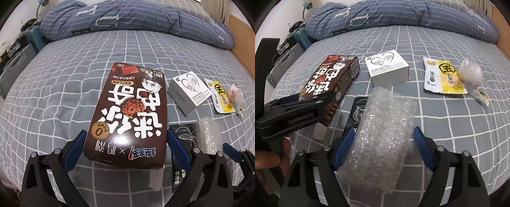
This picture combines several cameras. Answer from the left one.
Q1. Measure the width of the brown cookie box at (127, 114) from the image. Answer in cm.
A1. In reality, the brown cookie box at (127, 114) is 9 cm wide.

